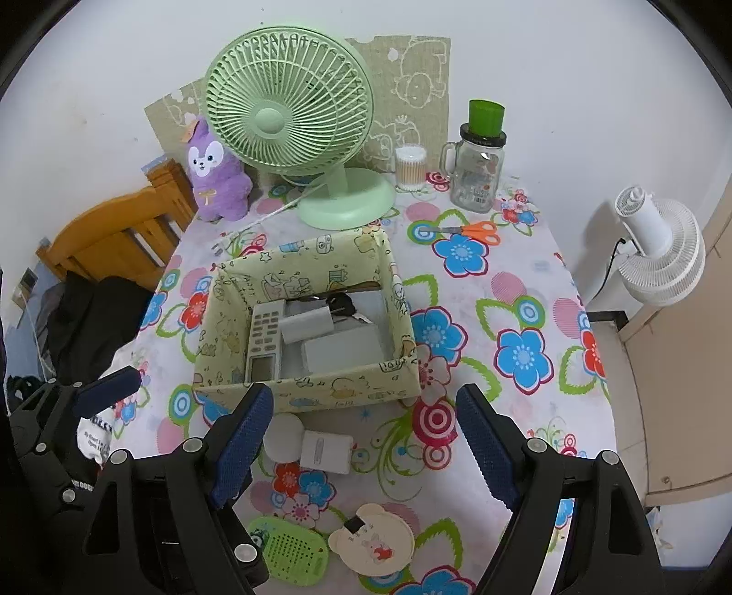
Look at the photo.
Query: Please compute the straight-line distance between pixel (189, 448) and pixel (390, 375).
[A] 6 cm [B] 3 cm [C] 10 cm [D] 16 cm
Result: [D]
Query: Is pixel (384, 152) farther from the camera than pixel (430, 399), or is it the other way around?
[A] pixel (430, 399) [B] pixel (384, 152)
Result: [B]
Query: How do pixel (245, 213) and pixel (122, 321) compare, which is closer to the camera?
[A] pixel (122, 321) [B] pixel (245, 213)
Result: [B]
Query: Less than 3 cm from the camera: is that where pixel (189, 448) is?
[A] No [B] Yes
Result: [A]
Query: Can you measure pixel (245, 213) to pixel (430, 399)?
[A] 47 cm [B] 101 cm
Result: [A]
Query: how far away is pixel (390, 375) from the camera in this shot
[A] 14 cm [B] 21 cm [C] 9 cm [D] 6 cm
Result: [B]
